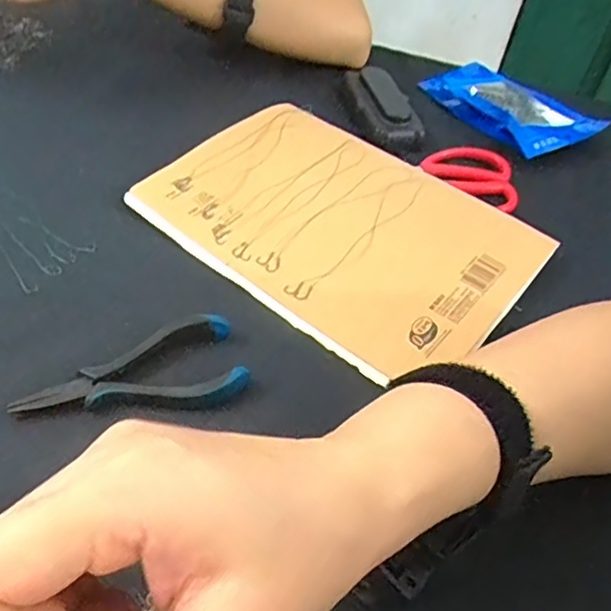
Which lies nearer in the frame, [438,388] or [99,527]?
[99,527]

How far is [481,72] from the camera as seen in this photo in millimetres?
618

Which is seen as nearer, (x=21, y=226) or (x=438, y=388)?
(x=438, y=388)

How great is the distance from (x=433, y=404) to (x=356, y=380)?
129 millimetres

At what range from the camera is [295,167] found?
471mm

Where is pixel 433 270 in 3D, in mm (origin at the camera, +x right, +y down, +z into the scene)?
(88, -24, 416)

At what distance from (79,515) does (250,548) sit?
0.04 metres

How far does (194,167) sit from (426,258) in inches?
7.34

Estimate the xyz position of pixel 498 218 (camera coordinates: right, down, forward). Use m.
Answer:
(0.145, -0.065, 0.454)

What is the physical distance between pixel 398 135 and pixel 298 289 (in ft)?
0.66

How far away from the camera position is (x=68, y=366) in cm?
33.5

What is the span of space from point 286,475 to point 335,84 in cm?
46.9

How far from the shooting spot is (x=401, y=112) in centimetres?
52.9

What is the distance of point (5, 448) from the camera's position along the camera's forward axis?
11.88 inches

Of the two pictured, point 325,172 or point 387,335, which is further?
point 325,172

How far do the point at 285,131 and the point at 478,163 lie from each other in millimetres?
163

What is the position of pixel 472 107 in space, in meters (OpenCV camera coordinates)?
(0.155, -0.184, 0.565)

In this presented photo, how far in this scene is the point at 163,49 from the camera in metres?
0.59

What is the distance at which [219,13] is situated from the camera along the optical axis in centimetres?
53.2

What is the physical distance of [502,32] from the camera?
1470mm

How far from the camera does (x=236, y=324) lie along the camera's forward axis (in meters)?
0.37

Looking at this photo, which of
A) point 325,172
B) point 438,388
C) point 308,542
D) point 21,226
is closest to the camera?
point 308,542

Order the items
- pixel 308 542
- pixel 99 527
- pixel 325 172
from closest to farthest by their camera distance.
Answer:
pixel 99 527, pixel 308 542, pixel 325 172
